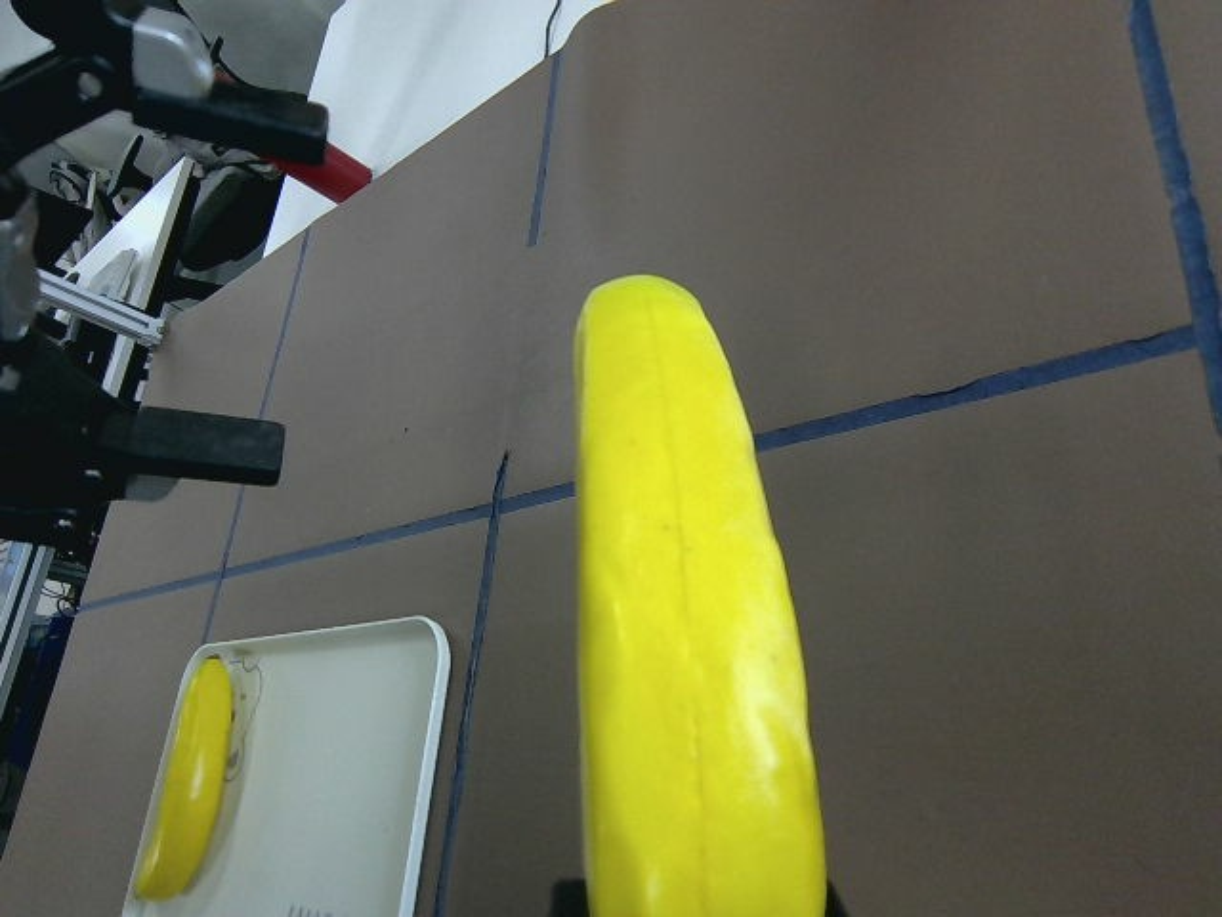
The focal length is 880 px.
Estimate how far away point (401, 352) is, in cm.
74.3
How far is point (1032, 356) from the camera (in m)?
0.366
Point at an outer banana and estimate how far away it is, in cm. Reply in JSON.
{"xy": [701, 793], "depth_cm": 9.9}
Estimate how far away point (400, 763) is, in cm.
55.7
